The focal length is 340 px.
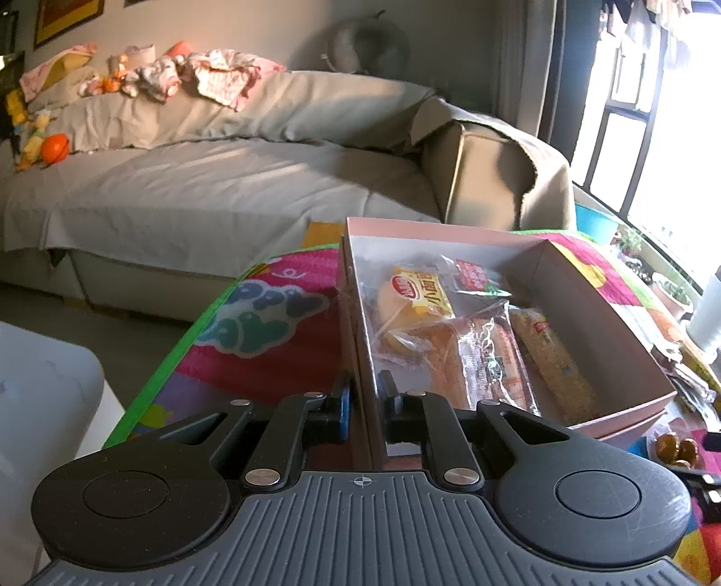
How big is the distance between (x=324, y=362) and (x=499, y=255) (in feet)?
0.593

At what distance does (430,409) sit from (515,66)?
113.0 cm

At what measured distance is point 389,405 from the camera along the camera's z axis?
0.102 meters

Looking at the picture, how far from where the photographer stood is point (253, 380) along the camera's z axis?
201 millimetres

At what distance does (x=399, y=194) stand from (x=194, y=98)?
0.923m

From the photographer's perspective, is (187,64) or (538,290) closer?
(538,290)

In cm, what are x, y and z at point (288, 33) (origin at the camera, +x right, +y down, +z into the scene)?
(-30.0, -108.7, 105.8)

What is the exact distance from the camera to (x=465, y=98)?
1057 mm

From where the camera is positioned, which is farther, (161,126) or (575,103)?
(161,126)

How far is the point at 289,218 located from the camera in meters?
0.655

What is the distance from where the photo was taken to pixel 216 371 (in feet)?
0.657

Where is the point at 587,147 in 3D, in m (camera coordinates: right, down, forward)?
(2.346, -1.547, 2.667)

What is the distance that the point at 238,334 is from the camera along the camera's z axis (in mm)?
230

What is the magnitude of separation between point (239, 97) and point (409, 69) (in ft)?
2.153

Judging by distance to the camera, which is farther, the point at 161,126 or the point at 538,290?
the point at 161,126

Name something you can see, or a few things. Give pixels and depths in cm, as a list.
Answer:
- pink box [599, 311]: 19.9 cm
- grey sofa [203, 180]: 71.5 cm

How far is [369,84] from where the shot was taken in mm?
1030

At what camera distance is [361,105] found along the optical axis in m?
1.042
